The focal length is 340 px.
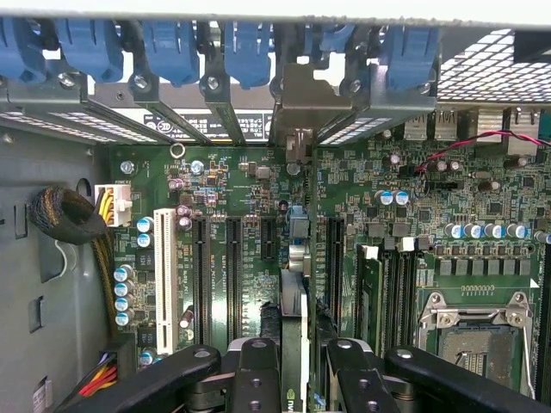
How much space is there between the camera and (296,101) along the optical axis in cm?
10.0

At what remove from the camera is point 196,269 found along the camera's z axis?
208 mm

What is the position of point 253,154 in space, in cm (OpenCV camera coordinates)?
(-1.3, -3.4, 20.5)

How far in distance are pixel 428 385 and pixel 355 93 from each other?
83mm

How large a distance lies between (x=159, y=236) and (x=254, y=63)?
0.444 ft

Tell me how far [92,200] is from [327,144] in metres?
0.141

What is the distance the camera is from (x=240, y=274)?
21.0cm

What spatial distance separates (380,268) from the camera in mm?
185

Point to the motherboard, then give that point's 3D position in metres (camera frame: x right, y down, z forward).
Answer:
(362, 199), at (0.054, -0.007, 0.210)

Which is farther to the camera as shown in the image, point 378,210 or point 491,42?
point 378,210

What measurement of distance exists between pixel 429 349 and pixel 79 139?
24.1 cm

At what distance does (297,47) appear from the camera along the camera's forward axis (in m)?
0.093

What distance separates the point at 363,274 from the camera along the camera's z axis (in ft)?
0.670

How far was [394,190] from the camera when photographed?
209mm

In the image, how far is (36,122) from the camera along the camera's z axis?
0.408ft

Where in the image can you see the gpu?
(293, 302)

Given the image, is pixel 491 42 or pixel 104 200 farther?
pixel 104 200

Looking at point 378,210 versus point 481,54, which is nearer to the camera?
point 481,54

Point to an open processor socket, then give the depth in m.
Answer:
[478, 331], 0.218 m

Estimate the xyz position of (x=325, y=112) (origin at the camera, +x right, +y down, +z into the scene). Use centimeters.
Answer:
(1.5, -3.0, 10.4)
